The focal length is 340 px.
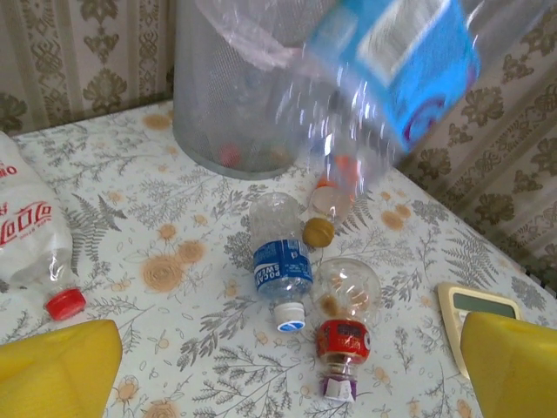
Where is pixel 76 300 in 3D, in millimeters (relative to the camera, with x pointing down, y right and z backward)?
(83, -188, -308)

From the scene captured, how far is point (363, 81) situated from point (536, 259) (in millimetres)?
696

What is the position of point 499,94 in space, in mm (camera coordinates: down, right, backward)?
(-193, 366, -562)

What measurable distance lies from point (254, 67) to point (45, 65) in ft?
0.908

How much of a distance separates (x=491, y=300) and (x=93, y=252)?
517 mm

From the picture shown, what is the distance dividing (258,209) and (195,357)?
184 millimetres

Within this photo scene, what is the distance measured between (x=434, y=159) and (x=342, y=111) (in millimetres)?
622

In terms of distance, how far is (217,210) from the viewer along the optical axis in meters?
0.457

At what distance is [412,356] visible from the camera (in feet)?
1.330

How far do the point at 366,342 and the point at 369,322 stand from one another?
0.080 metres

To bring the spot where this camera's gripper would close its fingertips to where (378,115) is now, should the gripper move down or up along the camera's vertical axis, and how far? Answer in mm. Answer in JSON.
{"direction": "up", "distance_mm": 72}

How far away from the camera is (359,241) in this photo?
50.2 centimetres

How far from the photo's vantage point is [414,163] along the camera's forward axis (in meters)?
0.713

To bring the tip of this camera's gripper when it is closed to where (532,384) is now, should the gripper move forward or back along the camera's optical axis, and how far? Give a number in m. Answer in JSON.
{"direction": "back", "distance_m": 0.026}

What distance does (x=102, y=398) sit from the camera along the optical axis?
3.42 inches

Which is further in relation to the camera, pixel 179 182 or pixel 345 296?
pixel 179 182

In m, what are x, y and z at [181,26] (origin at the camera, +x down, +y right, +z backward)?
(-0.213, -0.117, -0.392)

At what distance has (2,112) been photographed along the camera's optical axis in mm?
421

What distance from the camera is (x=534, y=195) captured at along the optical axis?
0.592 meters

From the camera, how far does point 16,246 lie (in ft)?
1.007

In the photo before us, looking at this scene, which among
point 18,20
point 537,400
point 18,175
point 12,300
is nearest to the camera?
point 537,400

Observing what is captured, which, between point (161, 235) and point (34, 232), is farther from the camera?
point (161, 235)

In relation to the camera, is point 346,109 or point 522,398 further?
point 346,109

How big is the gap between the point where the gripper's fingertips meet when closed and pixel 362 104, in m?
0.088

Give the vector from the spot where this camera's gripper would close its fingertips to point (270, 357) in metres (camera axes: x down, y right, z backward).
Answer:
(0.120, -0.014, -0.258)

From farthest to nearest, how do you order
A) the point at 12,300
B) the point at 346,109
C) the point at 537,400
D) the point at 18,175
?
the point at 18,175, the point at 12,300, the point at 346,109, the point at 537,400

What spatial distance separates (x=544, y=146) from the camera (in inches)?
21.75
